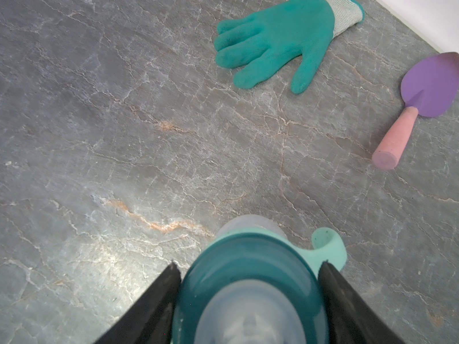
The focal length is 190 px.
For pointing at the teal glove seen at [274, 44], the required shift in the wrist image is up.
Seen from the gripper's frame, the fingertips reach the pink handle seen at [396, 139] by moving 17.2 centimeters to the right, 1.5 centimeters up and 15.3 centimeters forward.
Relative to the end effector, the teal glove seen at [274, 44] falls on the right.
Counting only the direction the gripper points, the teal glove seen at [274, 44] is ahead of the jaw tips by 23.3 centimeters.
